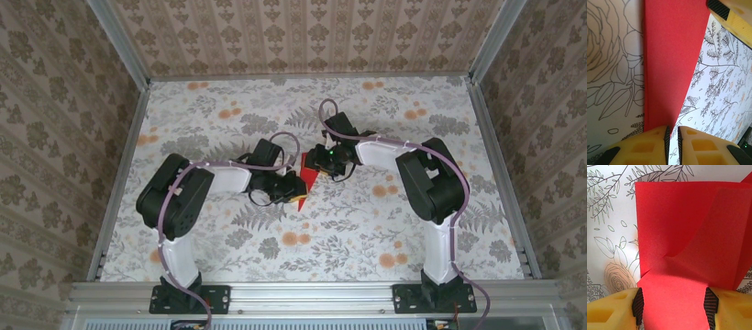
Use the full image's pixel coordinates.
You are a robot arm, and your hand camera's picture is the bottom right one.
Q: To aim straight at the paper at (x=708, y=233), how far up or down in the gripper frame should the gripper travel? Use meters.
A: Approximately 0.035 m up.
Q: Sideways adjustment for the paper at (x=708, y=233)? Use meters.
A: I'd say 0.015 m right.
